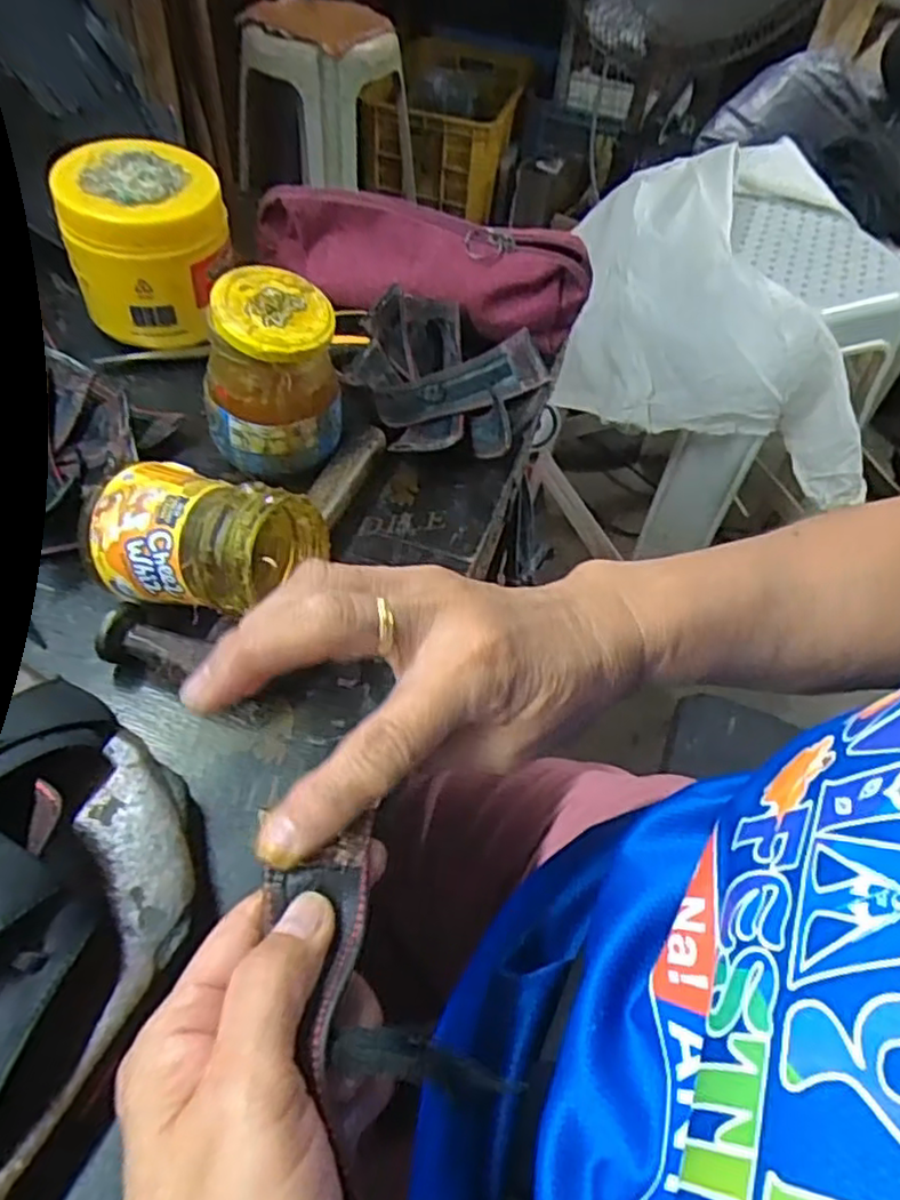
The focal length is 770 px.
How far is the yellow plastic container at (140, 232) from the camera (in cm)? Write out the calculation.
Edges: (141, 139), (143, 350)
Actual size ≈ 13.3 cm
Size in the image = √((143 − 141)² + (350 − 139)²) = 211 px
Depth = focal length × actual size ÷ size in the image = 770 × 13.3 ÷ 211 = 48.5 cm
